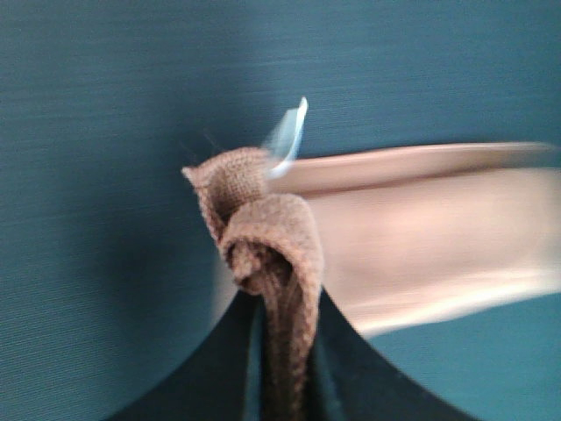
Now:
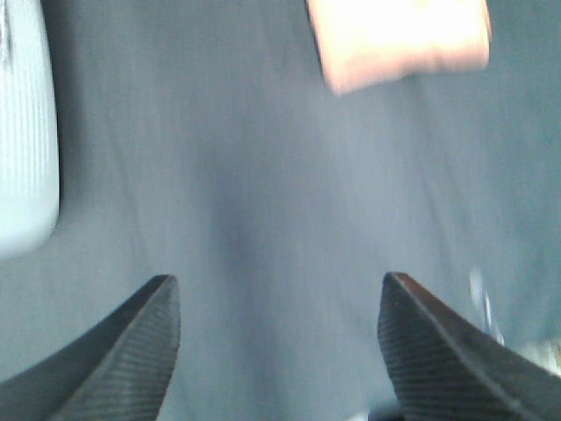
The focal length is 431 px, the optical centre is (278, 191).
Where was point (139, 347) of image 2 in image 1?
on the gripper
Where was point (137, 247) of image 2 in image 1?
out of view
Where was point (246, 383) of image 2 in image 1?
out of view
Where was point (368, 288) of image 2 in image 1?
out of view
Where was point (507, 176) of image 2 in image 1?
out of view
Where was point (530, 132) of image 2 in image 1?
out of view
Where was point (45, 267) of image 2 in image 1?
out of view
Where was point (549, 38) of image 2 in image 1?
out of view
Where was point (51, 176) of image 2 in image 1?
out of view
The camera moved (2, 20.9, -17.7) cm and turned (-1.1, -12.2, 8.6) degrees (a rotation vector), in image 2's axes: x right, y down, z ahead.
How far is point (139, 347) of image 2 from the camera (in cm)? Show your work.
Match in image 1: it moves with the camera, so can't triangulate
Depth ≈ 8.9 cm
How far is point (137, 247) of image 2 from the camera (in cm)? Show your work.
Match in image 1: out of view, so can't triangulate
Depth ≈ 39.7 cm
